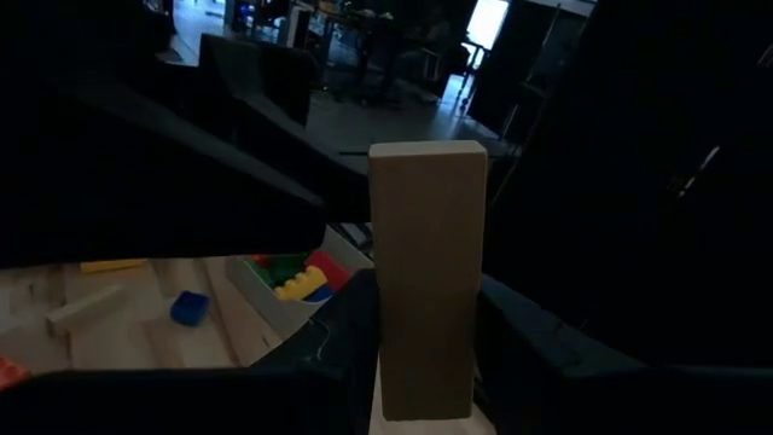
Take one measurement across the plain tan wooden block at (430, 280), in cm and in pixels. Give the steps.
Real size ≈ 2.4 cm
Edges: (378, 280), (480, 280)
Size in pixels = 480 − 378 = 102 px
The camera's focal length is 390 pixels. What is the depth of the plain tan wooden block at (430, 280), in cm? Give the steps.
Depth = focal length × real size ÷ size in pixels = 390 × 2.4 ÷ 102 = 9.2 cm
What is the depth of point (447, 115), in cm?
521.7
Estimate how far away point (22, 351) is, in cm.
38.5
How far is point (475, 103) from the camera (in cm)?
478.8
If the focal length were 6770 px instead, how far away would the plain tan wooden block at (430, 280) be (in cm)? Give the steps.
Depth = focal length × real size ÷ size in pixels = 6770 × 2.4 ÷ 102 = 159.3 cm
